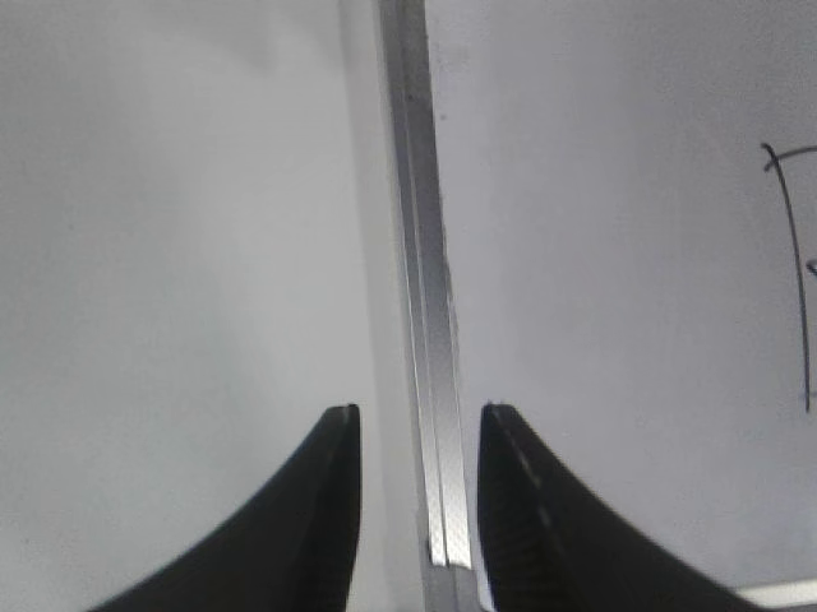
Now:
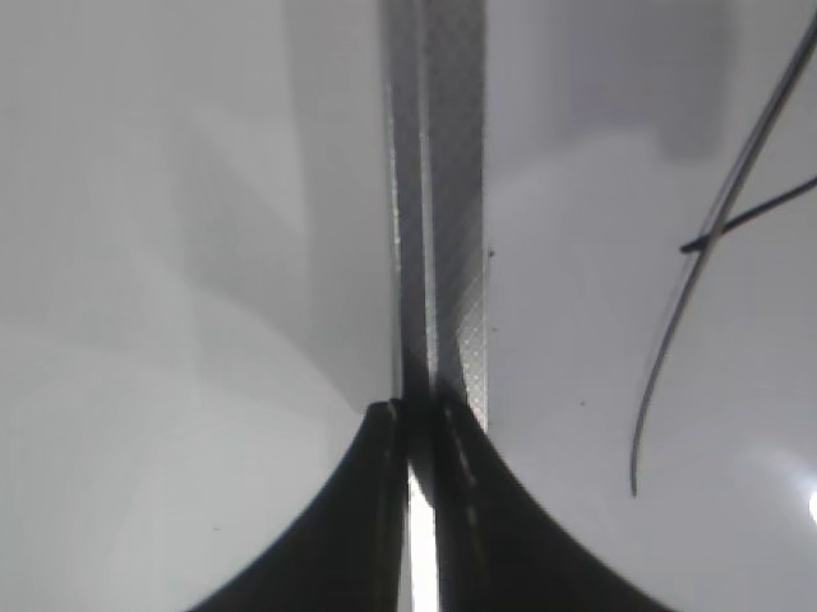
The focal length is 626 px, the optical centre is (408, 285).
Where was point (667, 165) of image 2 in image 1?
out of view
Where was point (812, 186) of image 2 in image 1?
out of view
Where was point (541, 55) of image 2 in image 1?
out of view
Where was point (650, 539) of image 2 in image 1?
[556, 128]
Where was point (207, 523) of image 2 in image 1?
[278, 103]
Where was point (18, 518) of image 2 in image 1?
[167, 94]
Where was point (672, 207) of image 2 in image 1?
out of view
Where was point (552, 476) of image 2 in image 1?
[488, 76]
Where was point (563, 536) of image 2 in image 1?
on the gripper
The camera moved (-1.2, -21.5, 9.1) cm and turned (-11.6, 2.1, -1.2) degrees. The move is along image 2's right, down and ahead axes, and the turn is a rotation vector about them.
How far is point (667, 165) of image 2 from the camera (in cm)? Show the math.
Same point in image 1: out of view, so can't triangulate
Depth ~ 16.0 cm
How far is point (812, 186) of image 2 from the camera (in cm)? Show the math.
Same point in image 1: out of view, so can't triangulate
Depth ~ 16.4 cm
